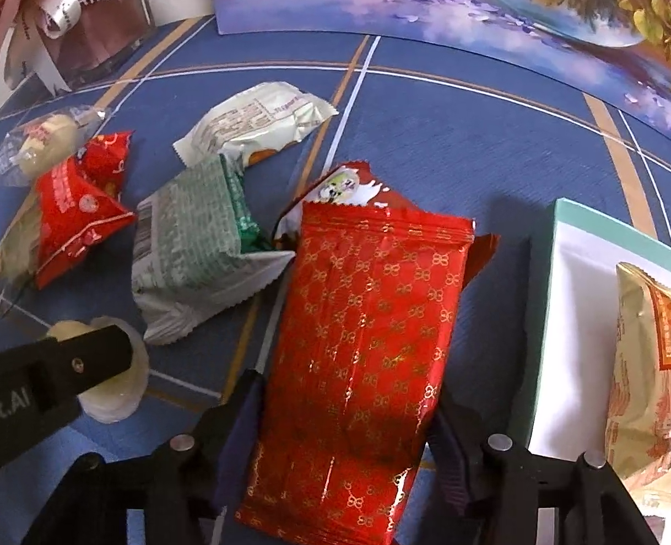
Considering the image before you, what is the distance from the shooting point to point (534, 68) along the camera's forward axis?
22.0cm

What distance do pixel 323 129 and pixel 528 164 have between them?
0.406ft

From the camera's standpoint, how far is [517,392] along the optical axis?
112 mm

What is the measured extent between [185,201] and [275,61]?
0.173 metres

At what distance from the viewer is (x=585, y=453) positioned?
0.191 feet

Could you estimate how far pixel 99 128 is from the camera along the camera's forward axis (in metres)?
0.213

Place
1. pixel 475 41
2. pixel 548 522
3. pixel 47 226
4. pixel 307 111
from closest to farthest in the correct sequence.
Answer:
pixel 548 522 < pixel 47 226 < pixel 307 111 < pixel 475 41

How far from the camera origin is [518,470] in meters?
0.059

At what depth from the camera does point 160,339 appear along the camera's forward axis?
12.3cm

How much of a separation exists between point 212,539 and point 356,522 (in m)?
0.063

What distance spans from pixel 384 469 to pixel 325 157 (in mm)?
149

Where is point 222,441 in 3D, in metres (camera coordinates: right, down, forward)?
(-0.029, 0.042, 0.074)

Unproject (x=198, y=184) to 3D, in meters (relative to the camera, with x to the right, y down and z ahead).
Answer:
(-0.057, -0.037, 0.129)

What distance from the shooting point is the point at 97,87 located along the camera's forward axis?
254 millimetres

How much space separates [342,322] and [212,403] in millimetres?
65

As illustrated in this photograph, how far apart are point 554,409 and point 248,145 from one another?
0.621 ft

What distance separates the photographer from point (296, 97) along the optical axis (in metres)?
0.171

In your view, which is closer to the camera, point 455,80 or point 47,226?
point 47,226

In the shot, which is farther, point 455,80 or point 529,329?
point 455,80

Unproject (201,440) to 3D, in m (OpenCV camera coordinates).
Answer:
(-0.035, 0.043, 0.074)

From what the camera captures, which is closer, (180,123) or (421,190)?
(421,190)

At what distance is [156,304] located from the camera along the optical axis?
119 millimetres

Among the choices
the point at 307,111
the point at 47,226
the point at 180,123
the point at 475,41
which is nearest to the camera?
the point at 47,226
